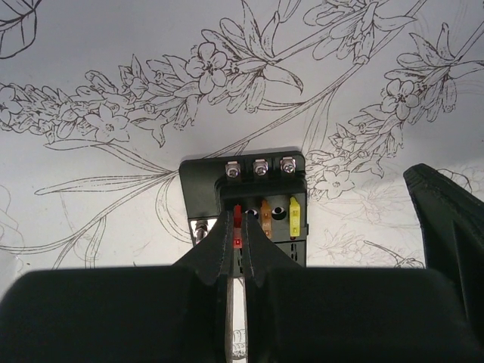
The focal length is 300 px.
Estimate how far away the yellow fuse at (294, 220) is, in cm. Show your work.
Actual size ≈ 2.2 cm
Opposite edges: (294, 198), (294, 237)
Apparent size = 237 − 198 = 39 px
Depth = focal length × actual size / apparent size = 300 × 2.2 / 39 = 16.9 cm
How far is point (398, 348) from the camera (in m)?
0.029
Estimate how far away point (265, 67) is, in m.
0.147
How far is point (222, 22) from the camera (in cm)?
13.8
